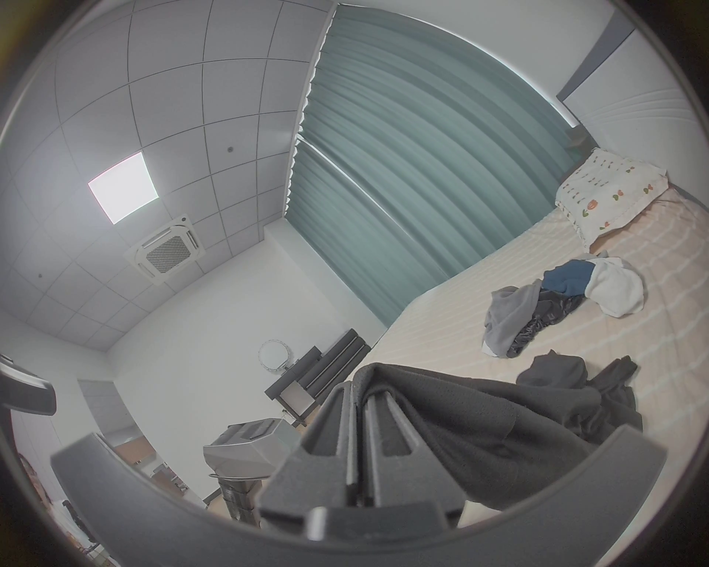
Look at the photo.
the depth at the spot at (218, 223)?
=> 2.32 m
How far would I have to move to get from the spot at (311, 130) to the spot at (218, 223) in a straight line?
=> 1.78 m
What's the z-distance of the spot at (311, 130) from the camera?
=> 1.91 m
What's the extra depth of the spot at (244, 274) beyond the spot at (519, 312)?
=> 2.71 m
